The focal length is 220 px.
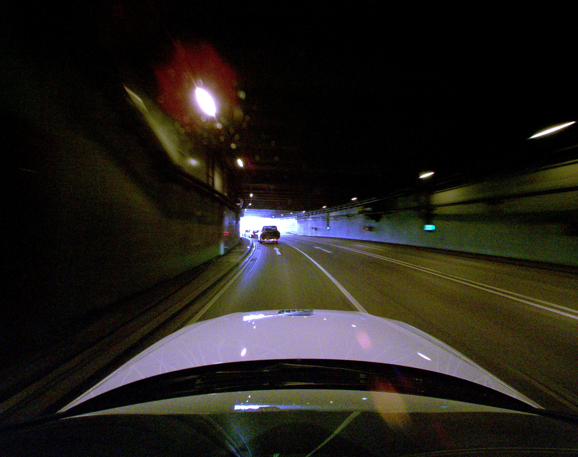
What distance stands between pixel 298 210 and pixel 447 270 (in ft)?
109

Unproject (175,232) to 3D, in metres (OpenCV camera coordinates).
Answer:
(-3.59, 0.17, 6.58)

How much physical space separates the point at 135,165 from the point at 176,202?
76.4 inches

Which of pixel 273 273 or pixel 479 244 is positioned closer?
pixel 273 273

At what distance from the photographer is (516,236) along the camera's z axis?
9.26 meters

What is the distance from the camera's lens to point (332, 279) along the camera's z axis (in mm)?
6384

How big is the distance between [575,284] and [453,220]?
7.85 m

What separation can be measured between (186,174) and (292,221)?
1837 inches

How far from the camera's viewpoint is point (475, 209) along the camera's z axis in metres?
11.2

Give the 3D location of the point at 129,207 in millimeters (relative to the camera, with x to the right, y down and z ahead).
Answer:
(-3553, -421, 4693)

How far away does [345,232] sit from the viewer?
1124 inches

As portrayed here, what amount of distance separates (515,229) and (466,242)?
2.60 metres

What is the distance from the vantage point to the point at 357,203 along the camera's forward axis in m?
25.5

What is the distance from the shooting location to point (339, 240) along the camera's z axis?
81.1 feet

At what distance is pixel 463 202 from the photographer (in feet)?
37.1

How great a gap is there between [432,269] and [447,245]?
7181 millimetres

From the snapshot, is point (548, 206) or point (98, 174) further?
point (548, 206)

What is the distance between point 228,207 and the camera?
1319cm

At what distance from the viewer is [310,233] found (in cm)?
4073

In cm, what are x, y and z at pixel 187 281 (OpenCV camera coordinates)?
(-290, 147, 592)

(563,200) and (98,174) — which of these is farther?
(563,200)

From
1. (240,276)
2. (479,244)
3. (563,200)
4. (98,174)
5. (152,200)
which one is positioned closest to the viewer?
(98,174)

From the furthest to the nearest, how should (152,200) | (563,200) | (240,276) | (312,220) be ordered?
(312,220) > (563,200) > (240,276) > (152,200)
